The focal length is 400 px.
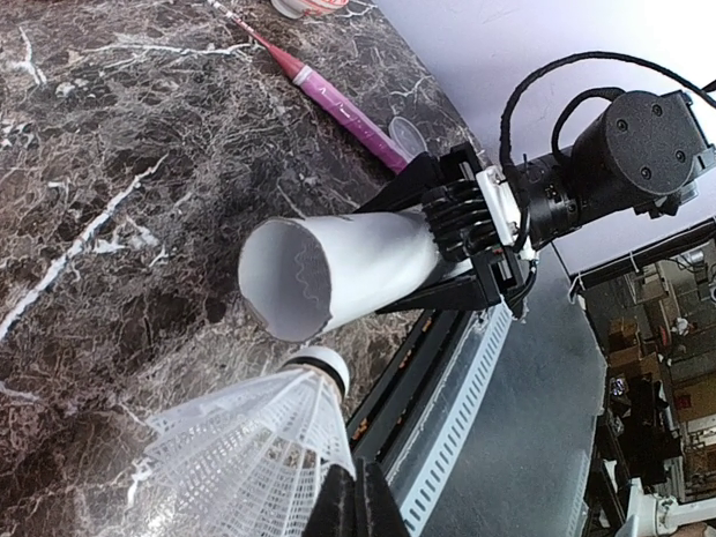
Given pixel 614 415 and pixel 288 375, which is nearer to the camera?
pixel 288 375

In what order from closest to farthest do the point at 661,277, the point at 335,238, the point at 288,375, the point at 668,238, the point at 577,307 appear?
the point at 288,375 < the point at 335,238 < the point at 668,238 < the point at 577,307 < the point at 661,277

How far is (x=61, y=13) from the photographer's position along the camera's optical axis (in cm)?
21.9

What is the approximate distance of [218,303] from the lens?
9.93 inches

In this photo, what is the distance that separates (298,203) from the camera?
0.332m

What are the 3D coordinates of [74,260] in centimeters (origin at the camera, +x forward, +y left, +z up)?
(19.3, 16.7, 0.5)

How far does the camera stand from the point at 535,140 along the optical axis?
690 mm

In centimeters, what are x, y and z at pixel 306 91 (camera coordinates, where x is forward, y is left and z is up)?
(38.5, 5.3, 18.5)

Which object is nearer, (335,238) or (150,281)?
(335,238)

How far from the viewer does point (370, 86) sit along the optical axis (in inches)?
19.34

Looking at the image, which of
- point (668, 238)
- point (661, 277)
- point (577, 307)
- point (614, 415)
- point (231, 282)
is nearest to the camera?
point (231, 282)

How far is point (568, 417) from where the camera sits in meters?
0.572

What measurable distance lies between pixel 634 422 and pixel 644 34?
336.9cm

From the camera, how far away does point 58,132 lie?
203 millimetres

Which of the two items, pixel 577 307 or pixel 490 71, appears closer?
pixel 490 71

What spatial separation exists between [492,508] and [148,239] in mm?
423

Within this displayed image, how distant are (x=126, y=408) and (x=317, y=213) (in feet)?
0.728

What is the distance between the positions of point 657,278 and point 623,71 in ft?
16.523

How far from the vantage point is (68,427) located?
16.1 centimetres

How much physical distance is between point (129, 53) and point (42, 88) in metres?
0.086

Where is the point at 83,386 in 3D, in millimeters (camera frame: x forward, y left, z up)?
(175, 150, -65)

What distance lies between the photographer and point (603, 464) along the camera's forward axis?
58.4 centimetres

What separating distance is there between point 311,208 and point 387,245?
0.140 m
